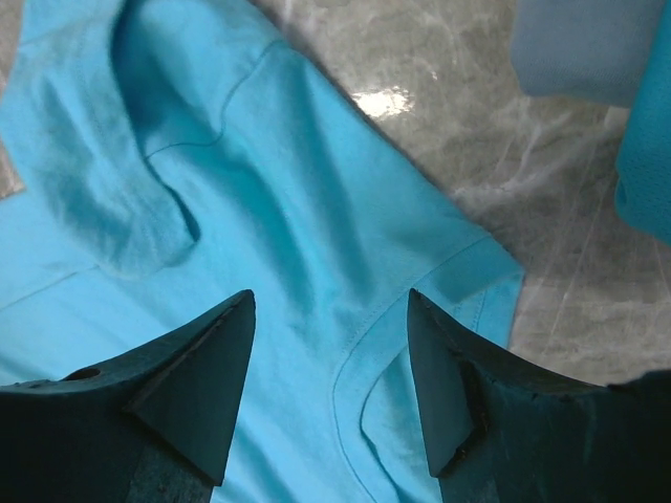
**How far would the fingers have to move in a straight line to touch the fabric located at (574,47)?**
10.5 cm

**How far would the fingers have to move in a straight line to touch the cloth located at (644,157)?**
10.2 cm

